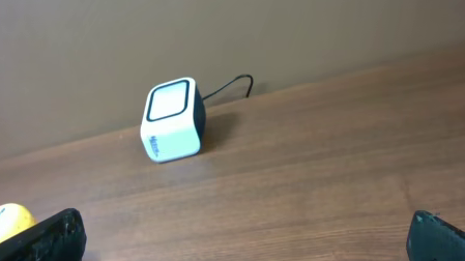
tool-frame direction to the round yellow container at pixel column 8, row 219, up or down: Down.
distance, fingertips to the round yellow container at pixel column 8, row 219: 13.9in.
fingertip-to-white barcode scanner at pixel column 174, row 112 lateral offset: Left by 4.5in.
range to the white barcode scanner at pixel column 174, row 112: 20.3in.
